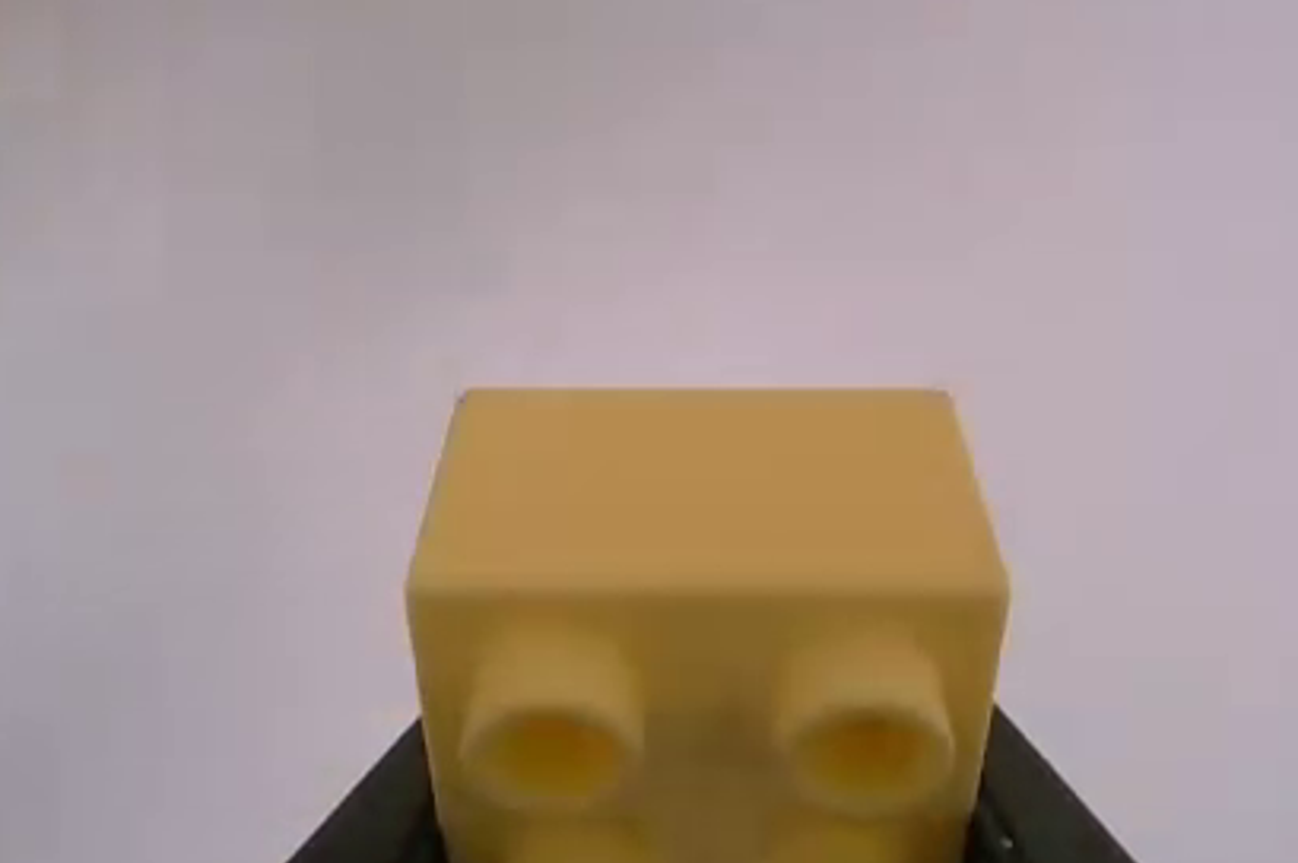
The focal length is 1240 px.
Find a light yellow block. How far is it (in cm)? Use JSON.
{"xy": [709, 617], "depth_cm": 6.5}
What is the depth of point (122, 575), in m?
0.232
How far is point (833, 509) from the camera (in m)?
0.069
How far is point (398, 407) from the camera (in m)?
0.239
